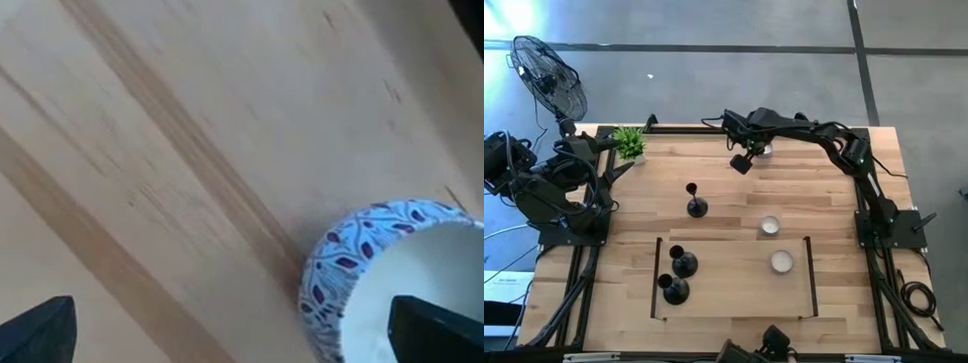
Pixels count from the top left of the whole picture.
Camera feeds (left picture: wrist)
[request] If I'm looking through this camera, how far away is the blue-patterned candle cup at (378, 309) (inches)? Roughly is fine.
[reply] 5 inches from the camera.
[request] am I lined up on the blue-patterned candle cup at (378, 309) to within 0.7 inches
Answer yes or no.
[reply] No.
